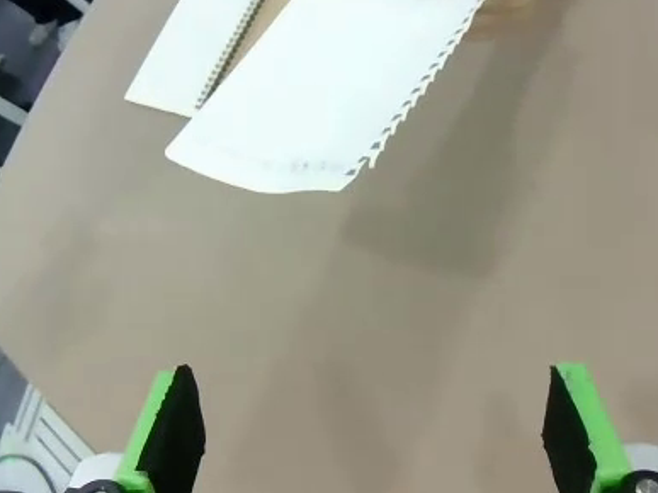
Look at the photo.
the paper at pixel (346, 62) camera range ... 33 centimeters
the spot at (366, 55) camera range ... 33 centimeters
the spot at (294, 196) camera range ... 55 centimeters
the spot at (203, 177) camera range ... 61 centimeters
